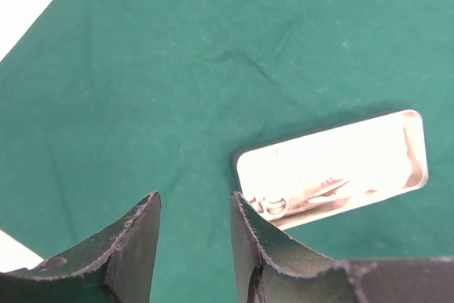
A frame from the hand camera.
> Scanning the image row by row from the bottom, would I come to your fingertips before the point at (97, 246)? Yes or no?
No.
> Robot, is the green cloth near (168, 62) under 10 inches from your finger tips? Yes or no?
Yes.
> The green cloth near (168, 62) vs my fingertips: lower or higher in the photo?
Higher.
